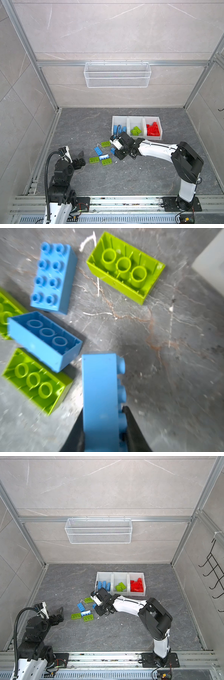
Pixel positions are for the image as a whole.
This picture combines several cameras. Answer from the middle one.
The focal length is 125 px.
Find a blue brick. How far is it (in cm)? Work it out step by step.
Pixel: (99, 381)
Endpoints: (83, 404), (125, 402)
Span in the image = sqrt((125 - 83)^2 + (404 - 402)^2) = 42 px
True span ≈ 2.4 cm
Distance from the camera = focal length * true span / span in the image = 125 * 2.4 / 42 = 7.1 cm
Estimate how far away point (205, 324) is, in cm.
11.9
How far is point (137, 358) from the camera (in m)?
0.128
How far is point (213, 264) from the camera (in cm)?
9.0
